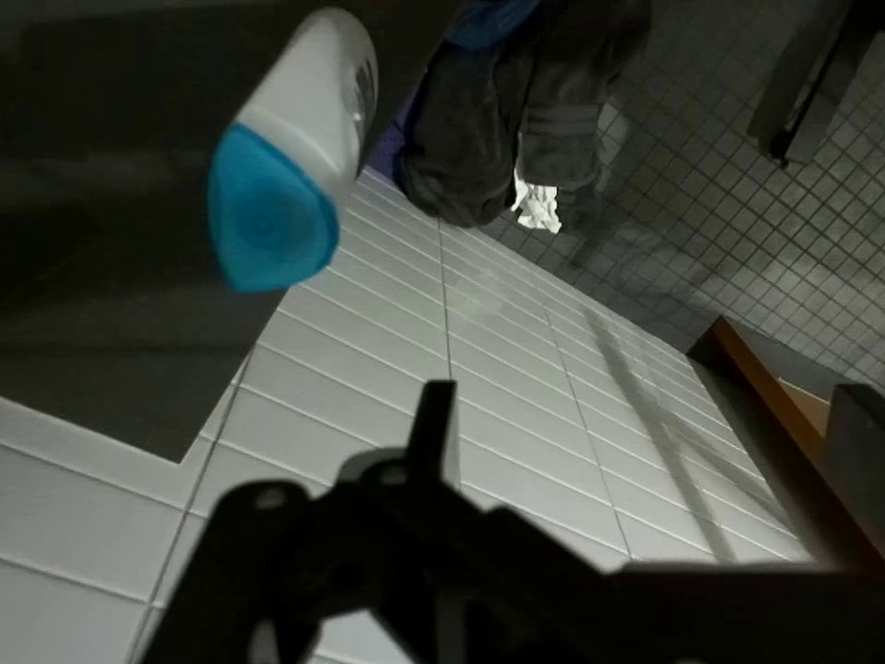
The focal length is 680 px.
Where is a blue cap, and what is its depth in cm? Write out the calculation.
Pixel: (269, 208)
Opposite edges: (232, 124), (295, 282)
Size in pixels = √((295 − 232)² + (282 − 124)²) = 170 px
Physical size ≈ 4.7 cm
Depth = focal length × physical size ÷ size in pixels = 680 × 4.7 ÷ 170 = 18.8 cm
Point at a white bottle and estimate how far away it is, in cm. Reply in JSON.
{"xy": [289, 146], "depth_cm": 19.8}
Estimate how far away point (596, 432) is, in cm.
101.9
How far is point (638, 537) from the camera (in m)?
0.834
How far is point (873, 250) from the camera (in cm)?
164.6
